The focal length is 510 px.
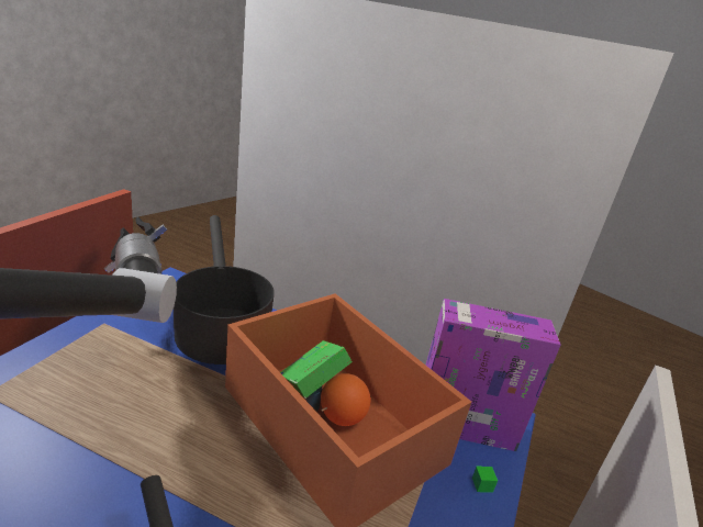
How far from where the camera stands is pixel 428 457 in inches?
26.53

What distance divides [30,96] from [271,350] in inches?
92.22

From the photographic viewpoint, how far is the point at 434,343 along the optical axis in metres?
0.75

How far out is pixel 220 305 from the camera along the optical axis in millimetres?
987

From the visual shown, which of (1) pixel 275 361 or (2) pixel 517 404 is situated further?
(1) pixel 275 361

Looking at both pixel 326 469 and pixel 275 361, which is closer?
pixel 326 469

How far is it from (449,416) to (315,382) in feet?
0.62

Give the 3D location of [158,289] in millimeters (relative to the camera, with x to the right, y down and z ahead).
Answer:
(-260, 35, 692)

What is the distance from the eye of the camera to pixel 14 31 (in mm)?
2298

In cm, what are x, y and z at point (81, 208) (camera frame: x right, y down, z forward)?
(-51.8, -10.7, 98.7)

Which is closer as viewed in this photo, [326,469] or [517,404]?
[326,469]

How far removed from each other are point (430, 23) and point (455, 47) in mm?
64

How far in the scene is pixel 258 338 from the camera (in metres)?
0.79

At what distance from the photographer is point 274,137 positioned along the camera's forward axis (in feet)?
3.82

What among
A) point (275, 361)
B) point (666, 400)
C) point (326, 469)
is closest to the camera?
point (326, 469)

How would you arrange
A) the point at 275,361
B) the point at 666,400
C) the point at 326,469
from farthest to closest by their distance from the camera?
the point at 275,361 → the point at 666,400 → the point at 326,469

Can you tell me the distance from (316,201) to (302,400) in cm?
62.6

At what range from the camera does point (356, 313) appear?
83.0cm

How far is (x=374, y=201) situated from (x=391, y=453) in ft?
2.07

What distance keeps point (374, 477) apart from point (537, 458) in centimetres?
151.4

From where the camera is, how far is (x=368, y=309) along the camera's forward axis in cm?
123.0

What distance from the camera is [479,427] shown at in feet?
2.52

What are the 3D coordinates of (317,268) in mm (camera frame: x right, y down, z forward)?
(-81, 12, 1249)
